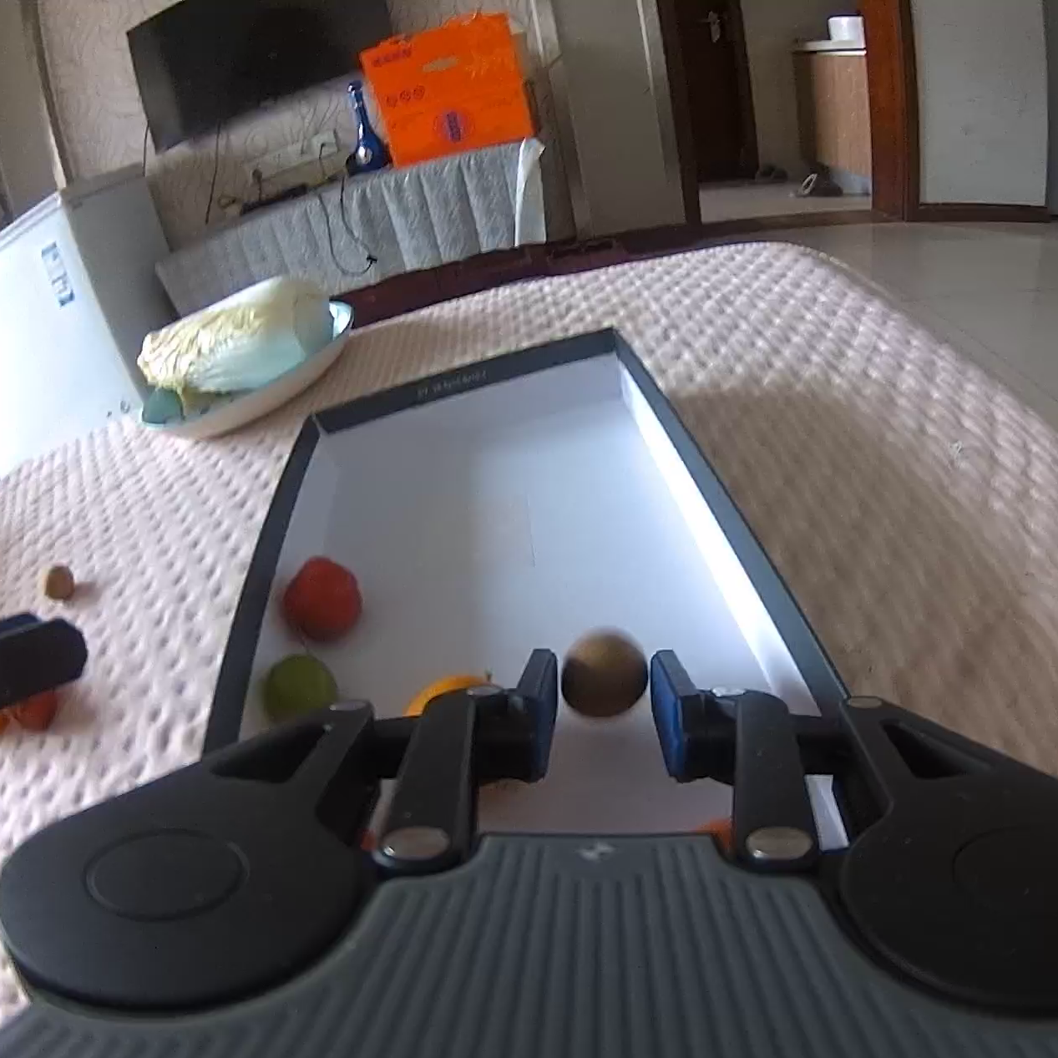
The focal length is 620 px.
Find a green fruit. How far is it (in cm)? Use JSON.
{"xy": [300, 687], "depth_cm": 18.4}
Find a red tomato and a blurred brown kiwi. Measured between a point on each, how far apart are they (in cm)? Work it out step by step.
Red tomato: pixel (323, 599), depth: about 21.6 cm
Blurred brown kiwi: pixel (604, 673), depth: about 13.4 cm
Gap across the image: about 10.5 cm
Depth gap = 21.6 - 13.4 = 8.2 cm
Distance = sqrt(gap across the image^2 + depth gap^2) = sqrt(10.5^2 + 8.2^2) = 13.3 cm
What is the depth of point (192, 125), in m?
1.441
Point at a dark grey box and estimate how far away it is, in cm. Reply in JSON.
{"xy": [271, 538], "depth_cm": 23.0}
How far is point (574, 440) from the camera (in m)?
0.308
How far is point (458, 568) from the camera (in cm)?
24.8
